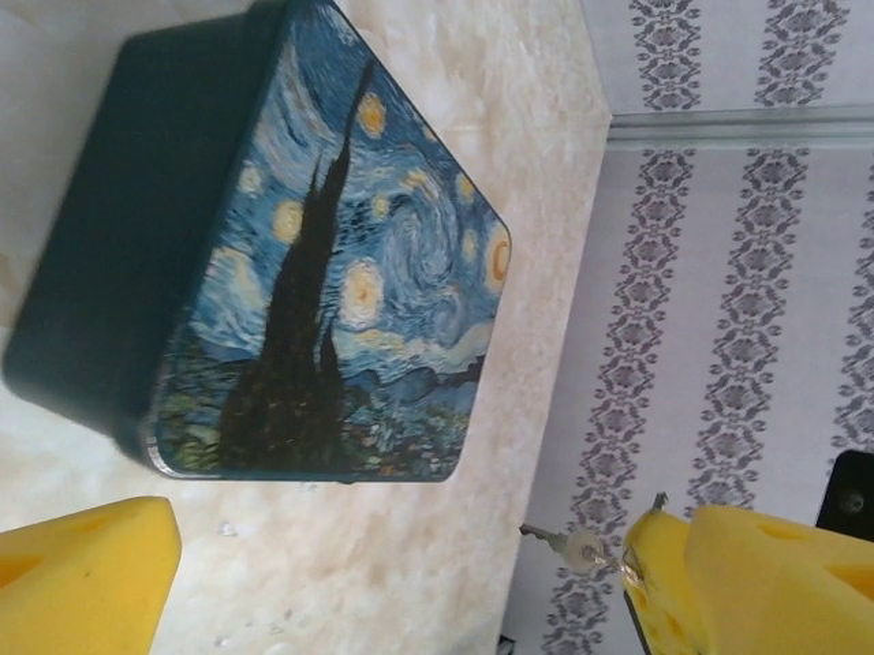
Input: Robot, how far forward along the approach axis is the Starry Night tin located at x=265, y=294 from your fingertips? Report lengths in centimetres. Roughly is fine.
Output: 6
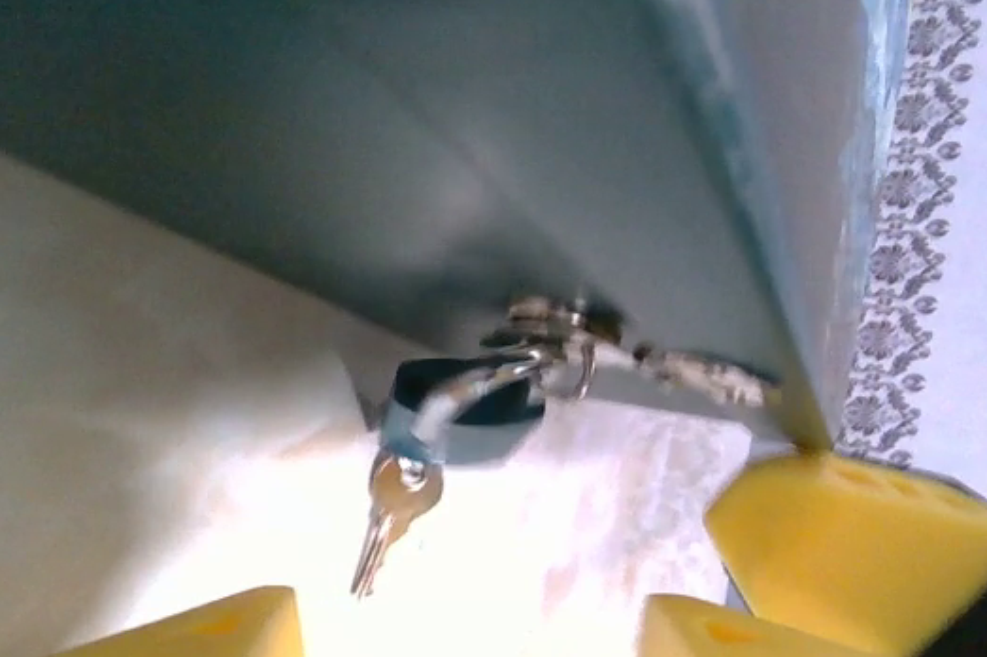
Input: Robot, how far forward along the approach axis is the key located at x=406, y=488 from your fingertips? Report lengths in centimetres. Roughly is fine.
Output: 6
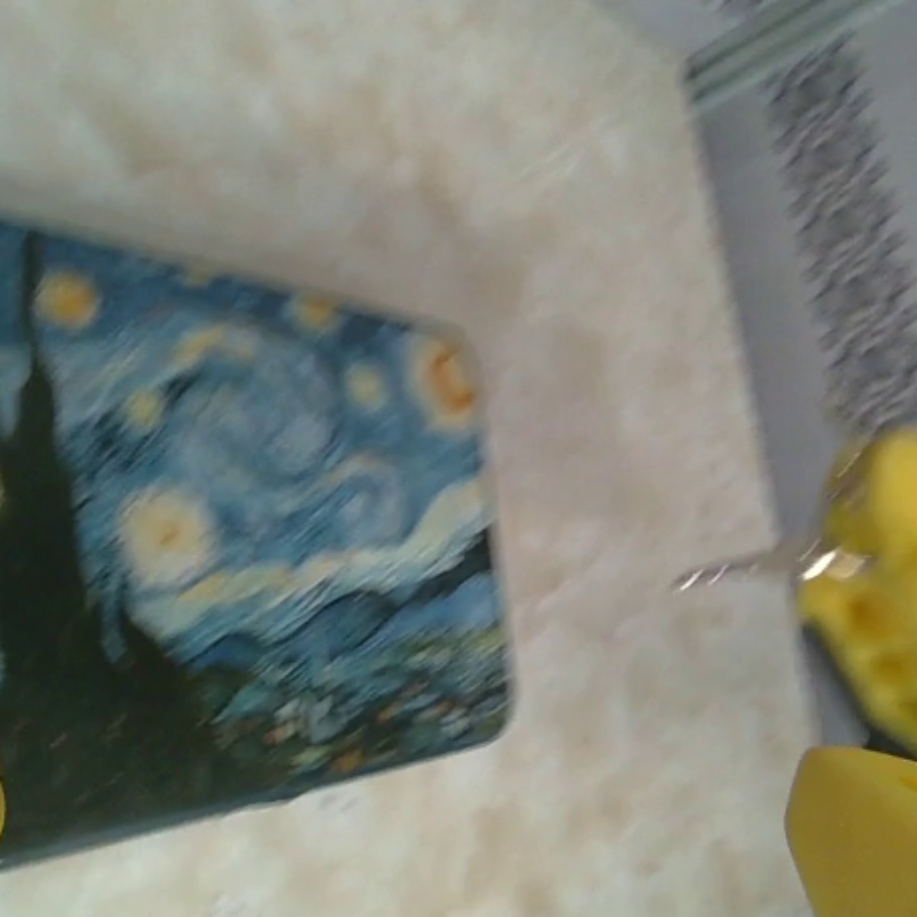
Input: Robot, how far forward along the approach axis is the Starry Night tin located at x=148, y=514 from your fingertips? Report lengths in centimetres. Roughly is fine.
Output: 8
